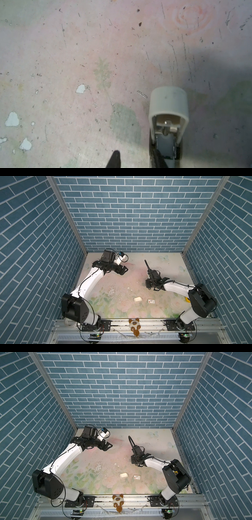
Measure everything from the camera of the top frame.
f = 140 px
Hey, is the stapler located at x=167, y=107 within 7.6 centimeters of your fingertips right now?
Yes
